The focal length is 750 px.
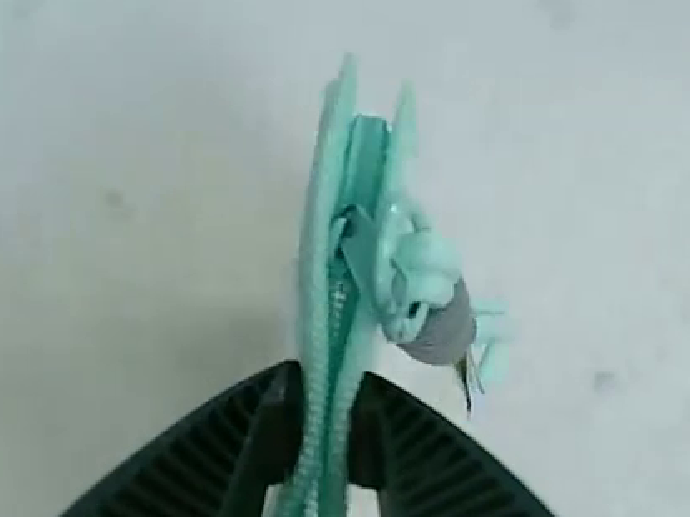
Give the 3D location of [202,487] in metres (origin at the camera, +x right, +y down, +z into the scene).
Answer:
(-0.019, 0.031, 0.100)

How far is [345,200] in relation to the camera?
15.2cm

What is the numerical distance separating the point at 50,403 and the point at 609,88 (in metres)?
0.279

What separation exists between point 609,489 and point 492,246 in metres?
0.108

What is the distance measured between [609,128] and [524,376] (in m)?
0.116

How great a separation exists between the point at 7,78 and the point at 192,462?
311 millimetres

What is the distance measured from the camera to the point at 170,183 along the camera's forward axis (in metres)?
0.341

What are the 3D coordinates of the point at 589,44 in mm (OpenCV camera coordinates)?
(110, -97, 339)

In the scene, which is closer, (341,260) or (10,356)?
(341,260)

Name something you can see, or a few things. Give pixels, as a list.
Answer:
- teal band (333,233)

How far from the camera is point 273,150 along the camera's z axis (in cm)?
34.0

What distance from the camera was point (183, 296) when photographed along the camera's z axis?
32.8 cm

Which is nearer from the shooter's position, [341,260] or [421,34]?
[341,260]

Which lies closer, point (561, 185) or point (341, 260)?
point (341, 260)

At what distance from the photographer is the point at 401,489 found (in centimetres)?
10.2

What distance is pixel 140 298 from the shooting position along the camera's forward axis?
32.9 centimetres

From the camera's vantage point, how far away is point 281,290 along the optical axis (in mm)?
325

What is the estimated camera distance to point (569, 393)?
306mm
